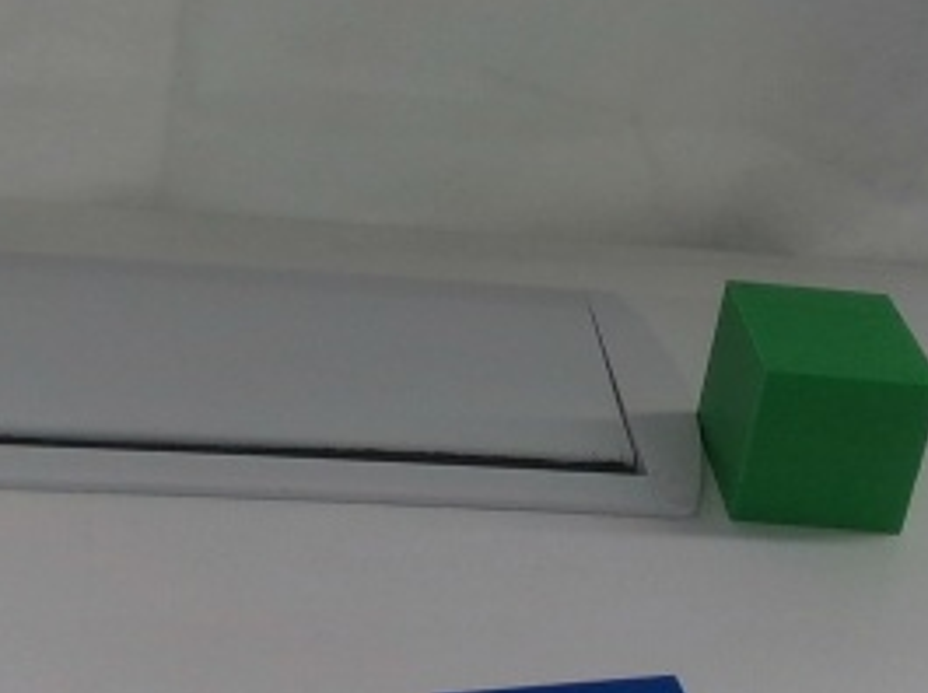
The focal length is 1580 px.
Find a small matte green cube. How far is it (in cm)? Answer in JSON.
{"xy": [817, 411], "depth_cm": 42.6}
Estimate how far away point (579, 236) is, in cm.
59.8
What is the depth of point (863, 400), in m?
0.425
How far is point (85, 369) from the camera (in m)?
0.460
